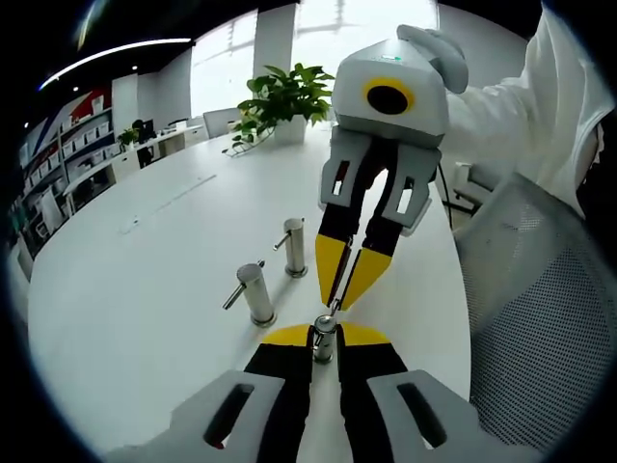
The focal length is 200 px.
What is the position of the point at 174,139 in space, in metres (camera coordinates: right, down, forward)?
(-2.382, -1.561, 2.406)

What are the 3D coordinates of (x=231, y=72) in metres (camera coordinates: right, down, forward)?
(-1.455, -2.635, 2.278)

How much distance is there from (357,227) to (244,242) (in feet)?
0.610

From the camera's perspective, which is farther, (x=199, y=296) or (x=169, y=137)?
(x=169, y=137)

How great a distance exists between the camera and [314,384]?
0.434 feet

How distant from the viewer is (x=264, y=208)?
1.131 ft

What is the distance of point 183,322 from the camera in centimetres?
16.1

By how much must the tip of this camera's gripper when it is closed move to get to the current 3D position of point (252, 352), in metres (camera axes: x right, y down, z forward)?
(-0.065, 0.044, 0.035)

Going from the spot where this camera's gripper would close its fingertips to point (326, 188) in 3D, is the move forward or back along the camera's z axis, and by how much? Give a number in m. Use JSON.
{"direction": "forward", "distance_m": 0.023}

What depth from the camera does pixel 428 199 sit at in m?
0.123

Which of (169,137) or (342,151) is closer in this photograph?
(342,151)

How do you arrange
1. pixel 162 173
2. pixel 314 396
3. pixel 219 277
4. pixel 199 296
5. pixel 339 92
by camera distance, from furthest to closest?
pixel 162 173, pixel 219 277, pixel 199 296, pixel 314 396, pixel 339 92

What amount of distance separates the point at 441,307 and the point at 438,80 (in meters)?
0.217

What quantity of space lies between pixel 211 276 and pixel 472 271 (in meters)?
0.356

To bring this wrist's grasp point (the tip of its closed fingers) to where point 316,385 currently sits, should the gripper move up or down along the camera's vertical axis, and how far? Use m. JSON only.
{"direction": "down", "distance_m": 0.062}

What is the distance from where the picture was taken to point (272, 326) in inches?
6.85

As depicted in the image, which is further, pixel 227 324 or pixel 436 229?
pixel 436 229

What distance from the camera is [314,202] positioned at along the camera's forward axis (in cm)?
37.0

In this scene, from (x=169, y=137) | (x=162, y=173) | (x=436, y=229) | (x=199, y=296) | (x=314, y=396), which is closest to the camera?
(x=314, y=396)

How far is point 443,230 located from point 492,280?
0.140 meters

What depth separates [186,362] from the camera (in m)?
0.129

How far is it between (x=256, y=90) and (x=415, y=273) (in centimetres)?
87.7

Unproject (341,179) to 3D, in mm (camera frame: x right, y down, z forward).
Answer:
(14, -39, 138)

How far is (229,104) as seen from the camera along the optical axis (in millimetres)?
2631

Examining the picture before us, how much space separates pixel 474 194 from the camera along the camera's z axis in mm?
1267

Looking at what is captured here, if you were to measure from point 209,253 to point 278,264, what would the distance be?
0.332ft

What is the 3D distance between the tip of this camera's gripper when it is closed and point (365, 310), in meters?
0.091
